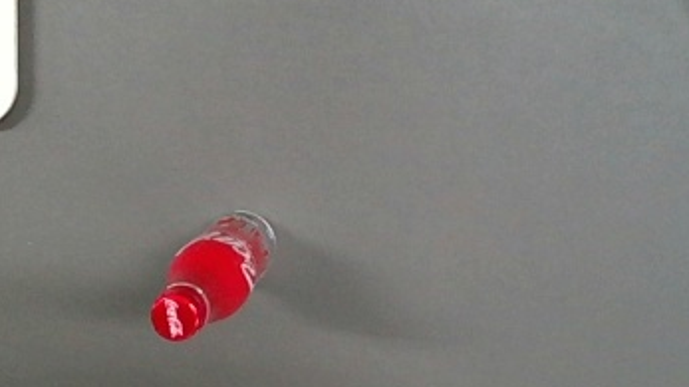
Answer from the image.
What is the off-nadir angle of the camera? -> approx. 9 deg
